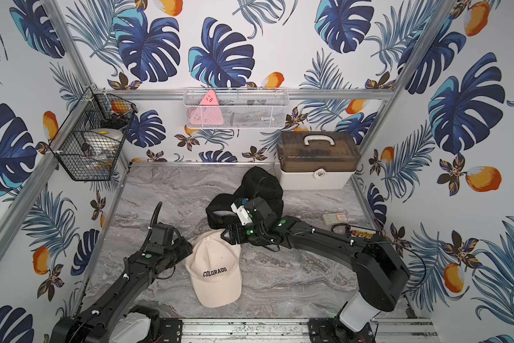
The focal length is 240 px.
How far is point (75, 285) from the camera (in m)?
0.873
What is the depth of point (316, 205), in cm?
107.8
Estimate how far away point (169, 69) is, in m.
0.884
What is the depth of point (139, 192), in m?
1.137
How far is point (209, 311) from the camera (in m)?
0.803
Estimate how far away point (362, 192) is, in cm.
118.4
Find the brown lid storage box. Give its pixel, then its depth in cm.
(315, 160), 102.2 cm
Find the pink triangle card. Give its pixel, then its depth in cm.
(209, 110), 93.7 cm
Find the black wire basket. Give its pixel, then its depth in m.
(88, 148), 0.858 m
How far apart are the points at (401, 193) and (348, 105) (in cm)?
41.3
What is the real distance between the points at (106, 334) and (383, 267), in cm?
55.3
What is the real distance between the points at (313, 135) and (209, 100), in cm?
47.4
